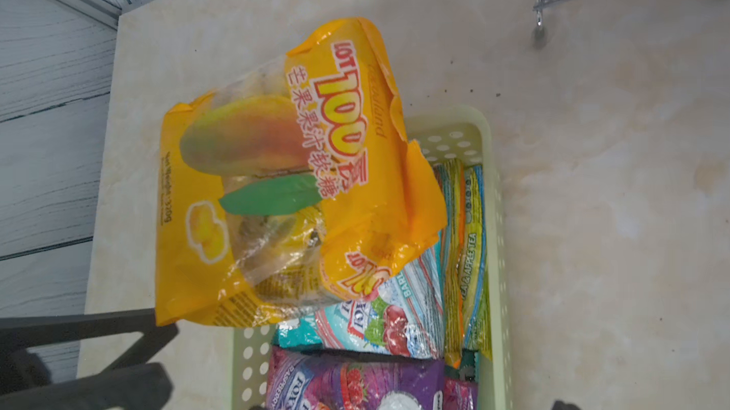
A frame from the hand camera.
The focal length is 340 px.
Could you figure out which of the yellow bag at pixel column 303, row 200 and the basket at pixel column 452, row 134 is farther away?
basket
Does the yellow bag at pixel column 303, row 200 fit in 20 centimetres of space side to side? Answer yes or no.
yes
In the actual world, the basket at pixel column 452, row 134 is how far from the yellow bag at pixel column 303, row 200 (centimetres)?
10
